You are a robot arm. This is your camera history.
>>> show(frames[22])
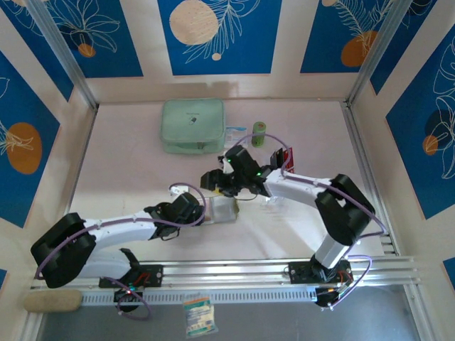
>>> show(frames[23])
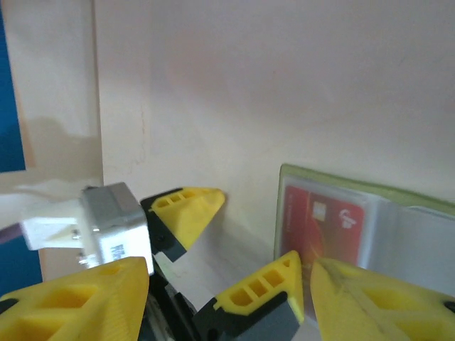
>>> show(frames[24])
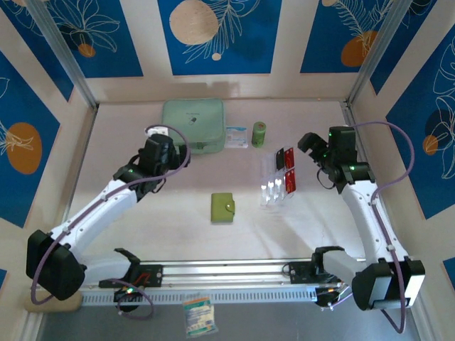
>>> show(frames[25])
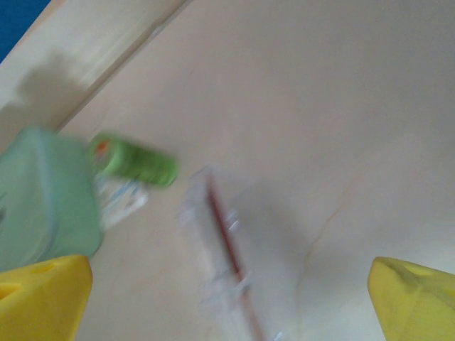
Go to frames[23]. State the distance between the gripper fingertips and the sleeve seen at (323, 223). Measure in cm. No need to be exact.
About 9 cm from the sleeve seen at (323, 223).
